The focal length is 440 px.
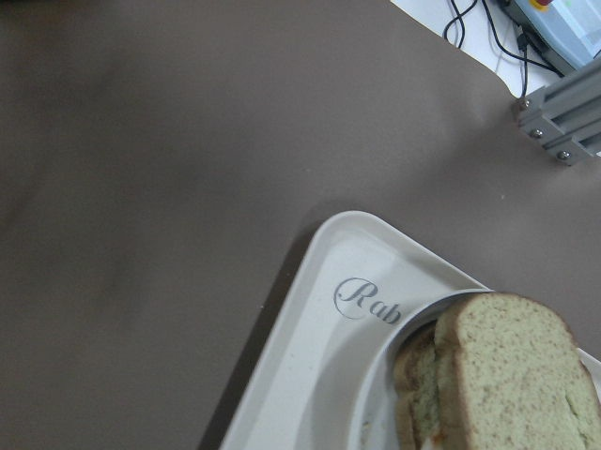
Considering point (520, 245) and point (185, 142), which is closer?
point (185, 142)

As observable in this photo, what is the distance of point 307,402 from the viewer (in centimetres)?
24.1

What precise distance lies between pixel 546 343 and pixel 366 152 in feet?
0.533

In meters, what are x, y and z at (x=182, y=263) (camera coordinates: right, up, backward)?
(-0.063, -0.019, -0.234)

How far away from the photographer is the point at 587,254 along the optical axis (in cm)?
36.5

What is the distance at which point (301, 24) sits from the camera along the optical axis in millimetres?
302

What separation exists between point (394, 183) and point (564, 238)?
6.57 inches

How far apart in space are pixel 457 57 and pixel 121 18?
0.255m

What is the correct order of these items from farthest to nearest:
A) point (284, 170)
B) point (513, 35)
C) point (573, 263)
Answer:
point (513, 35) > point (573, 263) > point (284, 170)

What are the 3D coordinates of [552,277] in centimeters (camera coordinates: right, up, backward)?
(19.7, -3.9, -34.2)

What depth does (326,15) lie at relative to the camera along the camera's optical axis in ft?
1.026

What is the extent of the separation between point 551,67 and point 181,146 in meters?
0.544

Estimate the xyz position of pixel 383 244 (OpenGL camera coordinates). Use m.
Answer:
(0.053, -0.011, -0.282)

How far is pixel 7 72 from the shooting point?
0.221 meters

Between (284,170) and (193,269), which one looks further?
(284,170)

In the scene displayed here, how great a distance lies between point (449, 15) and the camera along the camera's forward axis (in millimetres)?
534

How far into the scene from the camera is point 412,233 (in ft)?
0.978

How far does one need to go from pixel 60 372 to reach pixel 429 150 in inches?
10.59

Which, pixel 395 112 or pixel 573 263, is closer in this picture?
pixel 395 112

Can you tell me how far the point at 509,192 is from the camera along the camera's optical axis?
34.5 cm

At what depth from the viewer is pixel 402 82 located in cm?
32.7

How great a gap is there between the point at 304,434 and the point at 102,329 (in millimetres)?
119

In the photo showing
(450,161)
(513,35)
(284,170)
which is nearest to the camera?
(284,170)
